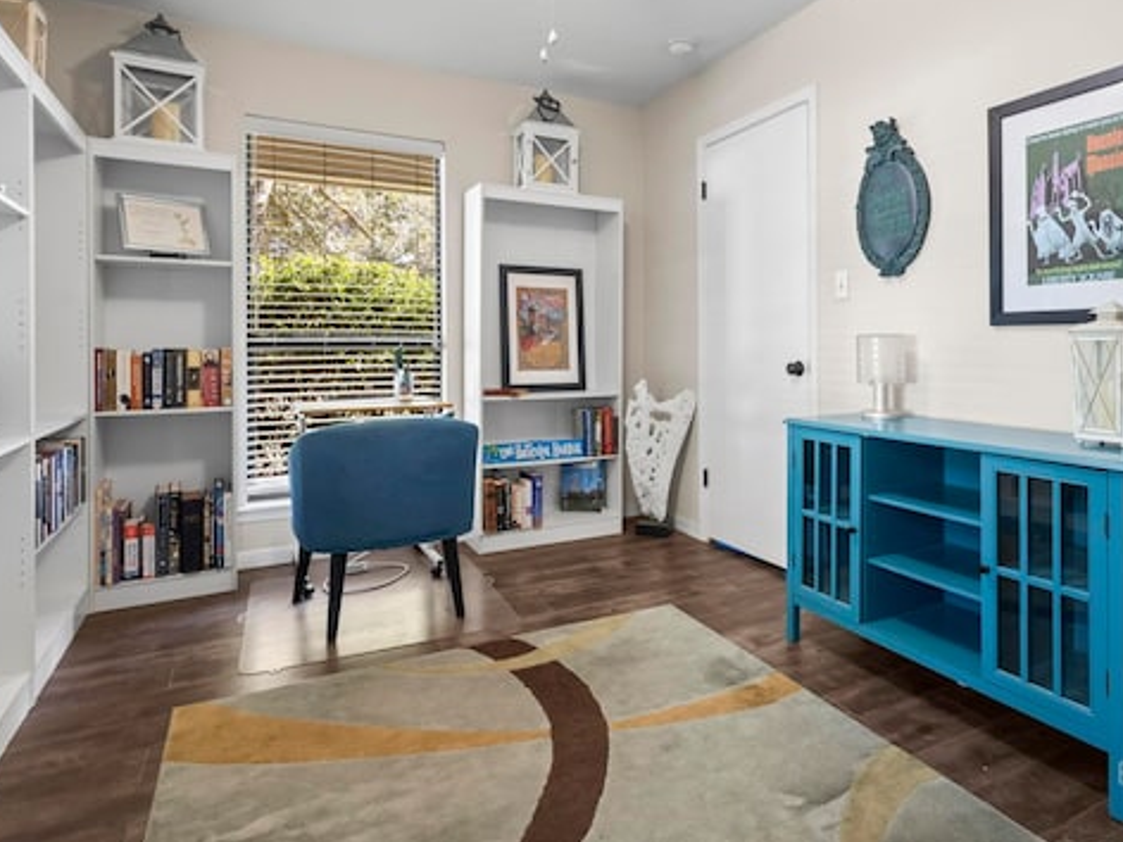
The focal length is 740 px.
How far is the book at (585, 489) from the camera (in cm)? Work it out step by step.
Edge pixels: (582, 462), (582, 511)
Physical span ~ 28.2 cm
Span in the image = 511 - 462 = 49 px
Distance = focal length * physical span / span in the image = 740 * 28.2 / 49 = 425.9 cm
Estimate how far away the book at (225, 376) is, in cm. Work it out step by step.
Edge pixels: (225, 347), (225, 406)
Physical span ~ 25.5 cm
Span in the image = 406 - 347 = 59 px
Distance = focal length * physical span / span in the image = 740 * 25.5 / 59 = 319.8 cm
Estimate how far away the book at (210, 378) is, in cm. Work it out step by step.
Edge pixels: (210, 349), (210, 407)
Physical span ~ 24.9 cm
Span in the image = 407 - 349 = 58 px
Distance = focal length * physical span / span in the image = 740 * 24.9 / 58 = 317.7 cm
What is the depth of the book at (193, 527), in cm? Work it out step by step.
Edge pixels: (192, 492), (192, 572)
Physical span ~ 34.4 cm
Span in the image = 572 - 492 = 80 px
Distance = focal length * physical span / span in the image = 740 * 34.4 / 80 = 318.2 cm
